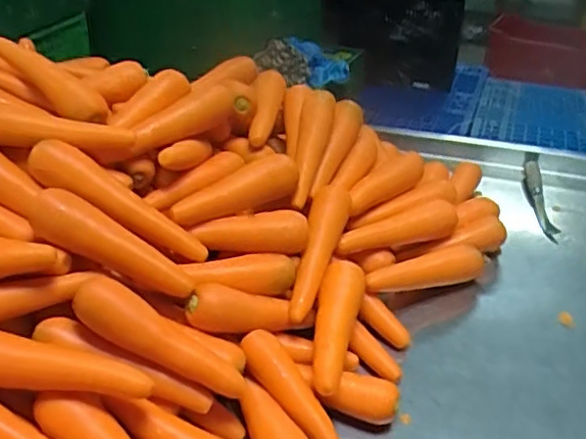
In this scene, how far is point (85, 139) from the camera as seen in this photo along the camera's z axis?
74.9 cm

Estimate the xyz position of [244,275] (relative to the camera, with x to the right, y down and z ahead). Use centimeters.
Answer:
(-5.6, 6.4, 71.0)

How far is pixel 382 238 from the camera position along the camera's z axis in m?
0.85

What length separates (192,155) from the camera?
0.82 meters

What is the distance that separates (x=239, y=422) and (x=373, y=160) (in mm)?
477

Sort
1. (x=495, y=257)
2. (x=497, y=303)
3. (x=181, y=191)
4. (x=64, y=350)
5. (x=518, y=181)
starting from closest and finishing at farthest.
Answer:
(x=64, y=350) → (x=181, y=191) → (x=497, y=303) → (x=495, y=257) → (x=518, y=181)

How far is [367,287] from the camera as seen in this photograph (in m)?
0.78

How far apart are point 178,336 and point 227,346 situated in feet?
0.24

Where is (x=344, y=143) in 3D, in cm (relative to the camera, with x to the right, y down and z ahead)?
(7.8, -11.5, 93.3)

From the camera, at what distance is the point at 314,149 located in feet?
2.97

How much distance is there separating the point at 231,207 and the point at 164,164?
9.6 centimetres

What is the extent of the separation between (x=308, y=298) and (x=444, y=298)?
0.742 ft

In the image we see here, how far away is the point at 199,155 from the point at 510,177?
631 millimetres

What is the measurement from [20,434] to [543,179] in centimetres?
96.1

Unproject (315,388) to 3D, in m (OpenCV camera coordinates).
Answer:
(0.024, 0.175, 0.641)

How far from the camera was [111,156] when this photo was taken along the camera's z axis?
2.511 feet

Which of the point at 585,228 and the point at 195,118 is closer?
the point at 195,118

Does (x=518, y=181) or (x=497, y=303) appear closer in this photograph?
(x=497, y=303)

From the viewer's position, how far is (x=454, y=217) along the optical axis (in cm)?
91.7

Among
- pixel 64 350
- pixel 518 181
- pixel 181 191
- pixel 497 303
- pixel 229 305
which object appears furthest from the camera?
pixel 518 181

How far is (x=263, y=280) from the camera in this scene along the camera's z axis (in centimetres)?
71.0

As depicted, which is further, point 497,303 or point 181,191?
point 497,303

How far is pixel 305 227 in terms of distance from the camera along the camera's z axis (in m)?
0.77
